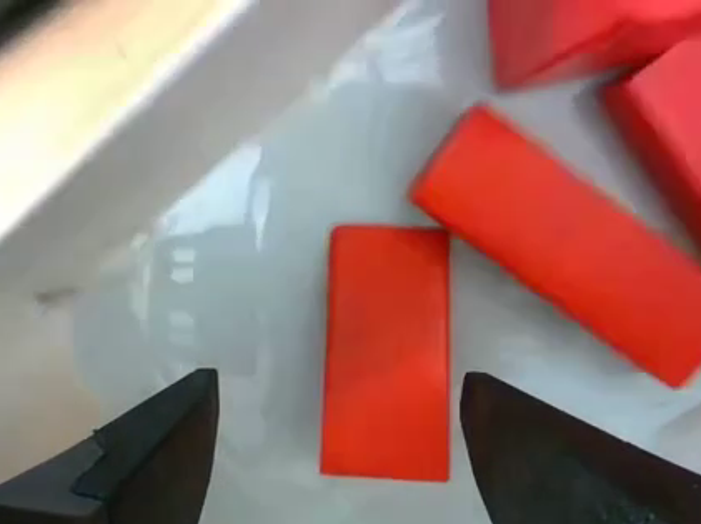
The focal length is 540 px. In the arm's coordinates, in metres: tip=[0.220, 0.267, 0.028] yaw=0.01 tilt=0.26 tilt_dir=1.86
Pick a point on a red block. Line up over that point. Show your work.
Red block: at (387, 351)
Spot straight below the gripper: (339, 367)
Gap right in the picture: about 0.012 m
Gap up in the picture: about 0.004 m
Picture right, in the arm's axes = (cos(yaw), sin(yaw)) = (cos(0.01), sin(0.01)) = (1.000, 0.010)
Picture up, in the arm's axes = (-sin(yaw), cos(yaw)) = (-0.010, 1.000)
Move = gap right * picture right + gap up * picture up = 0.012 * (1.000, 0.010) + 0.004 * (-0.010, 1.000) = (0.012, 0.004) m
Goal = tip + move = (0.220, 0.267) + (0.012, 0.004) = (0.232, 0.271) m
Distance to move = sqrt(0.012^2 + 0.004^2) = 0.013 m
Lined up already (within 0.02 m)? 0.013 < 0.02, so yes
